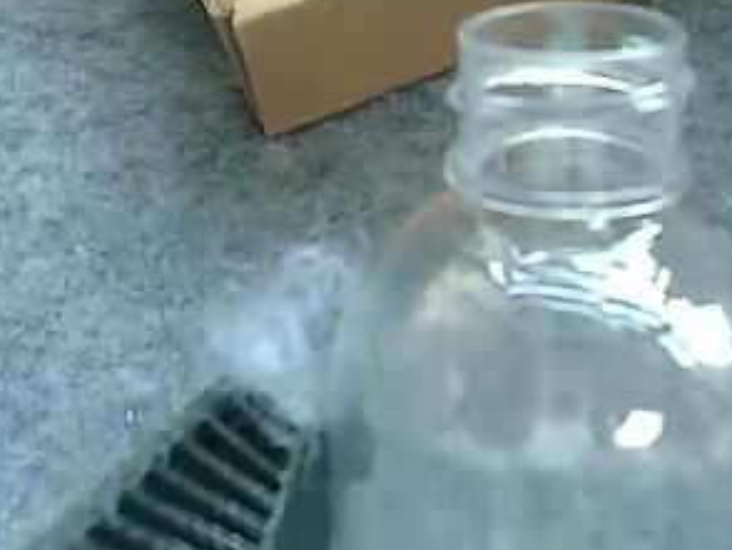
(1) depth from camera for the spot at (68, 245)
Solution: Maybe 22.2 cm.
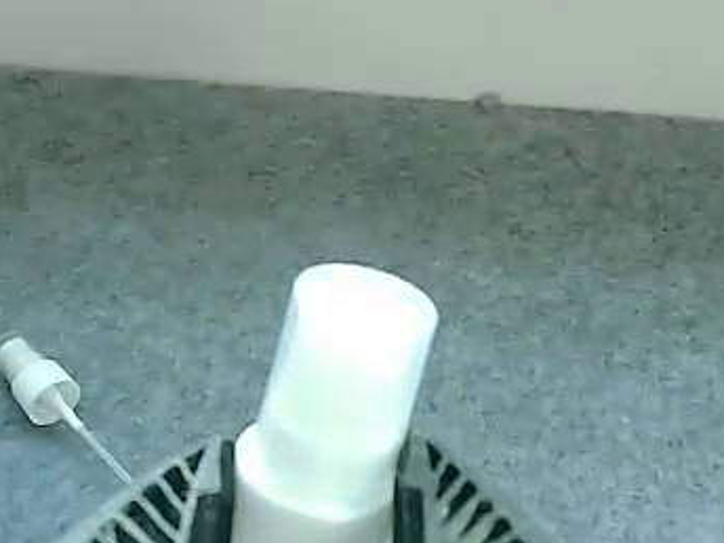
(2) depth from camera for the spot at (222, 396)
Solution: Maybe 40.2 cm.
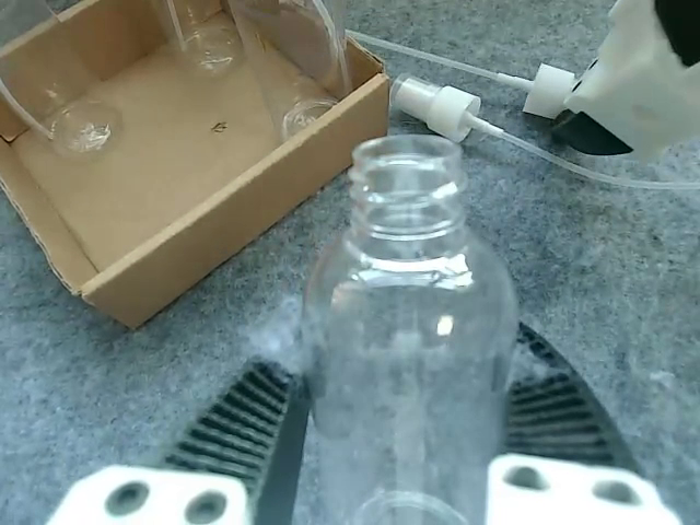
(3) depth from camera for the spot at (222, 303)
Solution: Maybe 21.6 cm.
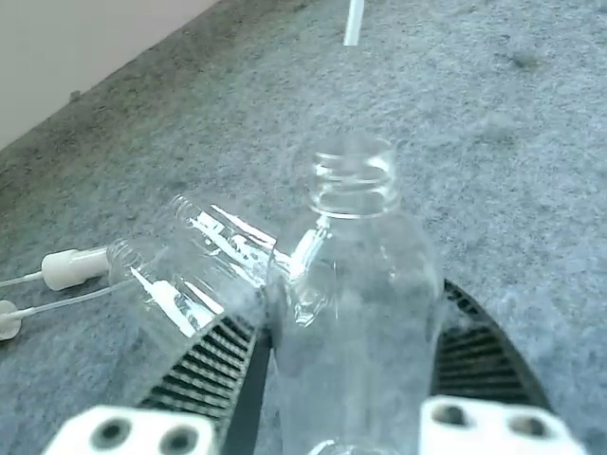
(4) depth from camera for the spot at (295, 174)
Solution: Maybe 28.8 cm.
